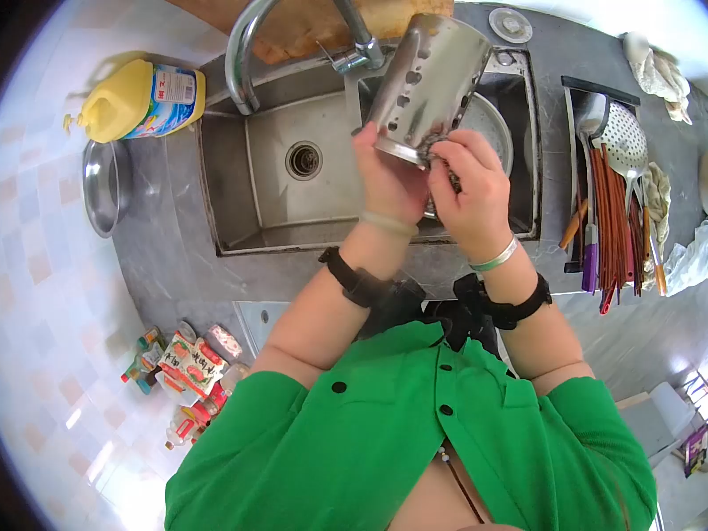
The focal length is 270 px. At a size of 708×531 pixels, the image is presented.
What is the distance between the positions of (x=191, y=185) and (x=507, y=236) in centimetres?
67.1

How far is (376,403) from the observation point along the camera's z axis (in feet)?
0.643

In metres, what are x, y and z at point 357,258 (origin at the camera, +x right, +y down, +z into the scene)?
(0.003, -0.007, 0.282)

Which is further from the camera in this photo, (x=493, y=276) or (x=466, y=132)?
(x=493, y=276)

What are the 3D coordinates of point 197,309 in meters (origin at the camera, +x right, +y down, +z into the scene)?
(-0.479, 0.129, 0.719)

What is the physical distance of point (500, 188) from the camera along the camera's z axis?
19.8 centimetres

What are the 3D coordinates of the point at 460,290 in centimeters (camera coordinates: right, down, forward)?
(13.0, 3.1, 31.4)

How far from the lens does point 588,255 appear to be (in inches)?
13.25

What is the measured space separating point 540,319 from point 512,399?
0.356 ft

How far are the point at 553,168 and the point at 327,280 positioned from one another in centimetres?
44.2

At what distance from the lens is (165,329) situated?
0.825m

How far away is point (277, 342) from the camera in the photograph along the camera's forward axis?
307mm

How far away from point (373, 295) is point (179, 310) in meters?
0.762

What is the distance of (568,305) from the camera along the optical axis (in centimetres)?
124.0

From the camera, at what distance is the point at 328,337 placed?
0.293 m

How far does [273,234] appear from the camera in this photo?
2.600ft

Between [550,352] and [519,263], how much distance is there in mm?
120

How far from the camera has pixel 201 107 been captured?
1.524ft

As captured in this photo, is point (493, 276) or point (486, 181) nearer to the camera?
point (486, 181)

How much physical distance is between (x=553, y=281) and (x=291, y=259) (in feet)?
1.844
